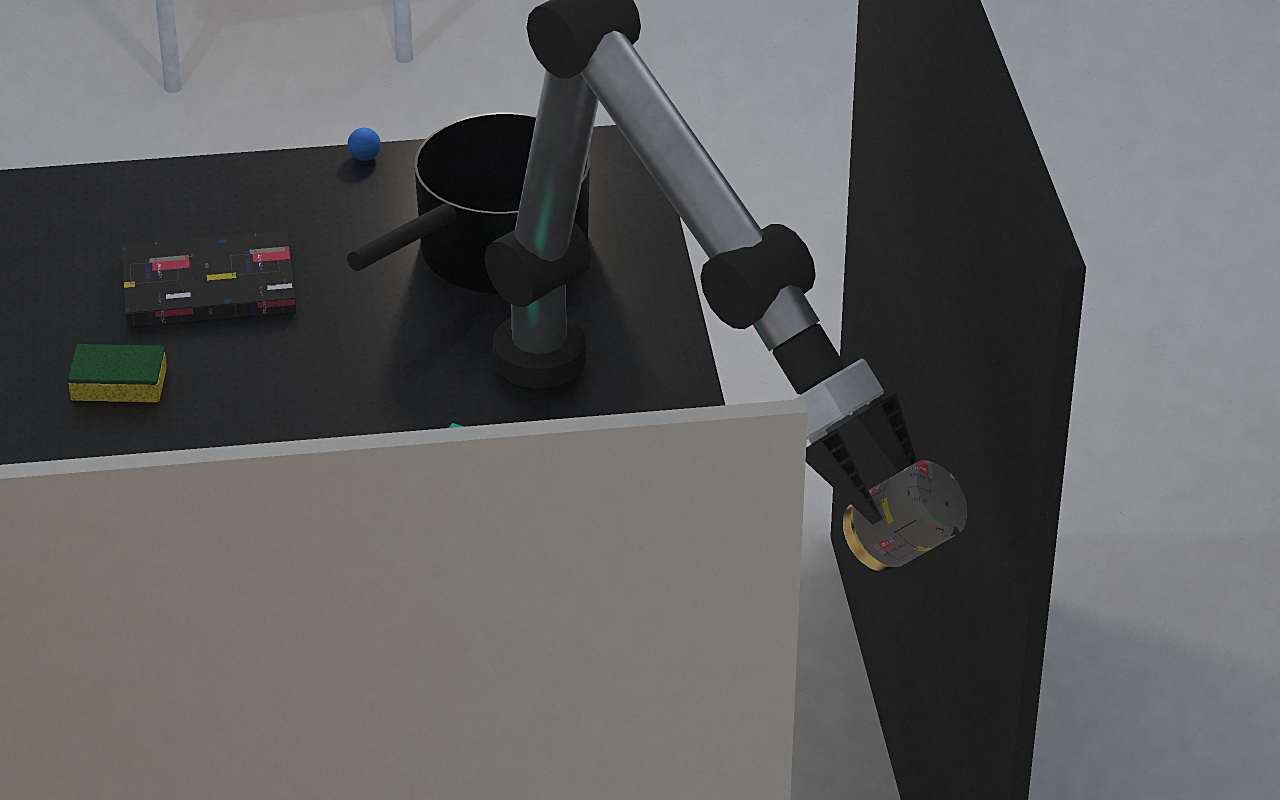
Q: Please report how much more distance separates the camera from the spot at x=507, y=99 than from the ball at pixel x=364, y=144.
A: 140 cm
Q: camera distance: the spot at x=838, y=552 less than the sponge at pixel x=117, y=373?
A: no
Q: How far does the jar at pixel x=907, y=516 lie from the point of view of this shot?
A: 326 cm
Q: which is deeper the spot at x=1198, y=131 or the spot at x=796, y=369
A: the spot at x=1198, y=131
